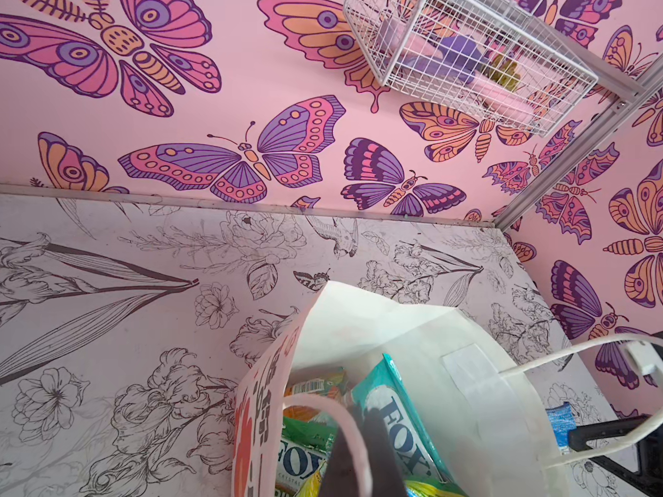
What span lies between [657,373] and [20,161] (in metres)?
0.781

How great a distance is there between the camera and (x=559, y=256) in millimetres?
783

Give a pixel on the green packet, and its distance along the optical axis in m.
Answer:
(303, 458), 0.271 m

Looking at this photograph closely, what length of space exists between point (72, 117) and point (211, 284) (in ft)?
0.846

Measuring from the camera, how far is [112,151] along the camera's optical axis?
483 mm

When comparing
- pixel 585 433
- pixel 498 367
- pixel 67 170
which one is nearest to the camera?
pixel 498 367

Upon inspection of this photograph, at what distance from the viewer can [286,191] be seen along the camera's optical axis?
61.9cm

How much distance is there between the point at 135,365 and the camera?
39.2 cm

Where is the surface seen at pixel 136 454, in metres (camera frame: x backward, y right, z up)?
(-0.349, -0.193, -0.193)

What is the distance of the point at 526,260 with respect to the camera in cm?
86.4

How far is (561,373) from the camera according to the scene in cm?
63.6

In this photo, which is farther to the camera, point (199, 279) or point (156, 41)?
point (199, 279)

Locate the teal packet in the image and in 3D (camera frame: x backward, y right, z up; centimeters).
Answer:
(400,424), at (-27.0, 5.9, -13.8)

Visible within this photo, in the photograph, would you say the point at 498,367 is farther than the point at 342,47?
No

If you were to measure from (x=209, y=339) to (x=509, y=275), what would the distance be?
0.682 metres

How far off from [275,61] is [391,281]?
1.276 ft

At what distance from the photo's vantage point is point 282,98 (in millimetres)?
481

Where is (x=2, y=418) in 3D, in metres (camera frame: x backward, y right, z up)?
(-0.333, -0.302, -0.147)

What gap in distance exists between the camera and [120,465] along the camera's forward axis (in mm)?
341
